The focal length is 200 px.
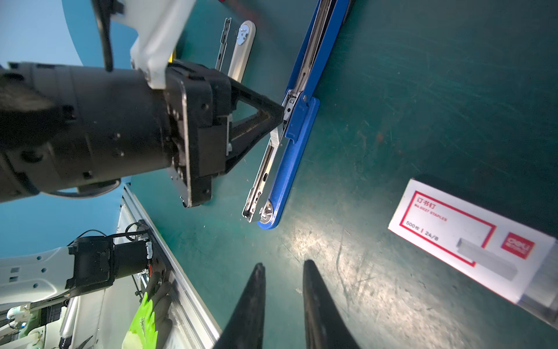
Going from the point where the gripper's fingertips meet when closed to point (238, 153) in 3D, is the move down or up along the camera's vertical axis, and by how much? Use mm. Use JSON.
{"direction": "up", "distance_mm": 55}

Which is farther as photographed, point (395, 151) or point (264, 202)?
point (264, 202)

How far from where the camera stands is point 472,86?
134mm

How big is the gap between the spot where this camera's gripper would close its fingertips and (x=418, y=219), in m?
0.11

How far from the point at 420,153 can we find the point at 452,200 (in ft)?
0.12

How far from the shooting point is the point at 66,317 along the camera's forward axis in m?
0.60

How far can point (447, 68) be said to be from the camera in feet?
0.47

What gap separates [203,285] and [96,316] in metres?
0.68

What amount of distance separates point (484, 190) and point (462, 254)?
4.1 centimetres

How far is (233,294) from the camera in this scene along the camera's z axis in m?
0.27

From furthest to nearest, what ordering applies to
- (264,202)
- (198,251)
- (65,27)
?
1. (65,27)
2. (198,251)
3. (264,202)

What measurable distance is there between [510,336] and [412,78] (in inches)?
6.54

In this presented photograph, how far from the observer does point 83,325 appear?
2.087 ft

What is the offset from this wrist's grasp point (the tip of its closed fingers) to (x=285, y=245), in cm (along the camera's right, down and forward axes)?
(0.6, 3.9, 12.5)

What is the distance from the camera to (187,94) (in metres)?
0.09

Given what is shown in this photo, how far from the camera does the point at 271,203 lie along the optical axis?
0.23 metres

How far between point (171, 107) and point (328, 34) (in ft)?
0.51

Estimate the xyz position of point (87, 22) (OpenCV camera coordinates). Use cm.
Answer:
(-49.3, -32.7, 49.6)

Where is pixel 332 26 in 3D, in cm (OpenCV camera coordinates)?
(4.8, -11.7, 18.3)

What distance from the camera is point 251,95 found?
0.14 metres

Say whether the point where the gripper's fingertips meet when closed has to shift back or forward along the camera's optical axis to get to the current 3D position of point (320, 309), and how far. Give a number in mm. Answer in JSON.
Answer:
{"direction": "back", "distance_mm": 29}

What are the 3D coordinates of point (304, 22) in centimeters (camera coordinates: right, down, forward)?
(2.8, -15.3, 23.4)

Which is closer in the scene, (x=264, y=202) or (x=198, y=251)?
(x=264, y=202)

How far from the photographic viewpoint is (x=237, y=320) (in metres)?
0.06

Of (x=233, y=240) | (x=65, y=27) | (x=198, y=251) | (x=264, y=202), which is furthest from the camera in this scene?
(x=65, y=27)

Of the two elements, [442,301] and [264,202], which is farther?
[264,202]

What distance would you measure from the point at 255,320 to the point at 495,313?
0.497 ft
